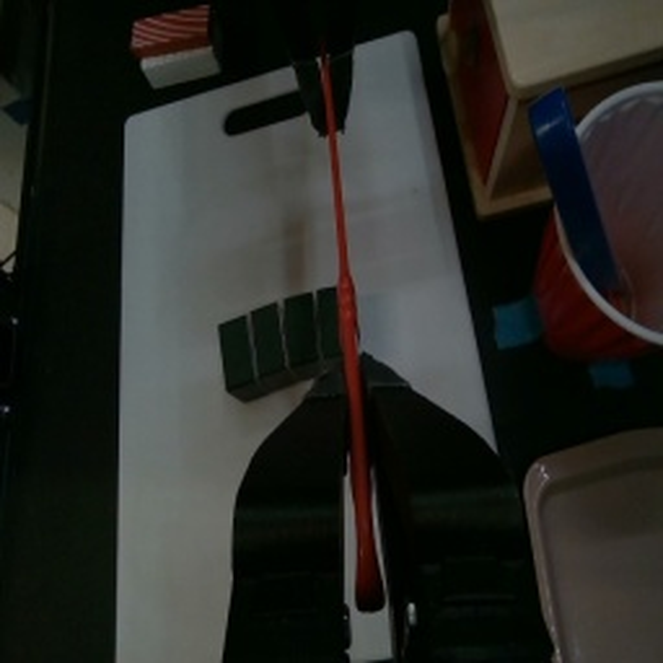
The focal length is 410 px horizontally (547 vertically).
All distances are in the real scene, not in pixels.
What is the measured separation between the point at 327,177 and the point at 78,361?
25.5cm

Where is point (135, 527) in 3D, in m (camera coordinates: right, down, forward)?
(-0.154, 0.113, 0.311)

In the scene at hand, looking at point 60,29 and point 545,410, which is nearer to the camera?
point 545,410

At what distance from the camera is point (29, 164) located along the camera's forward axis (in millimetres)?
422

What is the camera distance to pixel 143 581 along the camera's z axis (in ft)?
0.983

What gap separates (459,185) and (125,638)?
0.369m

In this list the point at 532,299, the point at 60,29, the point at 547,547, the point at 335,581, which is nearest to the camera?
the point at 335,581

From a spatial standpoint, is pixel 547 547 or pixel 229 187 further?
pixel 229 187

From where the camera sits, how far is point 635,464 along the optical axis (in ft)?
0.872

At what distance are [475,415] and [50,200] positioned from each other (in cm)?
43.7

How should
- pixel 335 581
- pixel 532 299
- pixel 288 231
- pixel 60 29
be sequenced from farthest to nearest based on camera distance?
pixel 60 29 → pixel 288 231 → pixel 532 299 → pixel 335 581

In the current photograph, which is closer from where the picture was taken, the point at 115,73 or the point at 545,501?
the point at 545,501

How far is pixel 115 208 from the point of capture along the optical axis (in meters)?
0.397

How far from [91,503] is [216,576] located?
0.384 ft

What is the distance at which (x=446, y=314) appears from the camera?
316mm

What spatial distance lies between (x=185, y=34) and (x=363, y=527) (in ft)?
1.373

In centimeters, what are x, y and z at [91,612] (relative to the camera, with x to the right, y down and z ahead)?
(-18.1, 15.7, 30.0)

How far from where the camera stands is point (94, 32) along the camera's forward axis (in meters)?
0.471

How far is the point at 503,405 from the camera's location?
0.291m

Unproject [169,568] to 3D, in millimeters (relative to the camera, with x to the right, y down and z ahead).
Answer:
(-122, 132, 299)

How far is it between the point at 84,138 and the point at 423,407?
1.543 feet

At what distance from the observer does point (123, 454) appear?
329 millimetres

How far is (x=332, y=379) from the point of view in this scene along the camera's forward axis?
113mm
